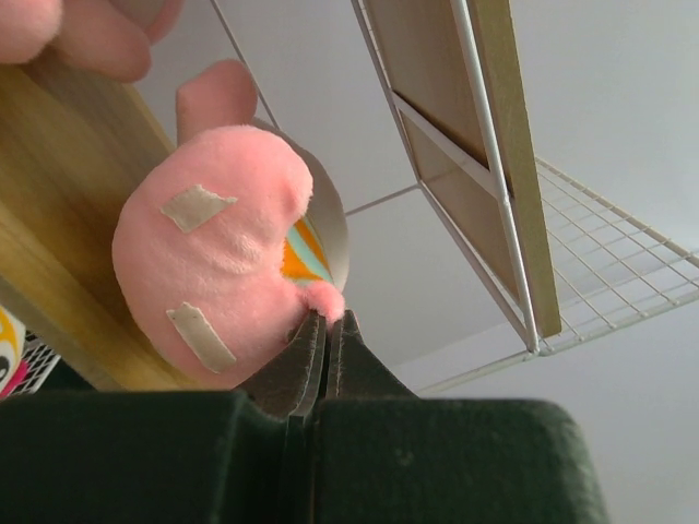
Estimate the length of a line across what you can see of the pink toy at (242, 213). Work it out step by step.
Real size ≈ 6.8 cm
Opposite edges: (121, 290), (308, 172)
Apparent size = √((308 − 121)² + (290 − 172)²) = 221 px
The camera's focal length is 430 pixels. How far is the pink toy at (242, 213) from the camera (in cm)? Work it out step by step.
Distance = focal length × real size / apparent size = 430 × 6.8 / 221 = 13.2 cm
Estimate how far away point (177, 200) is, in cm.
11.9
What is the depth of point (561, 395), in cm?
76.5
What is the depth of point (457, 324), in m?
0.82
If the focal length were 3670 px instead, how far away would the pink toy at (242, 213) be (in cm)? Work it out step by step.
Distance = focal length × real size / apparent size = 3670 × 6.8 / 221 = 112.9 cm
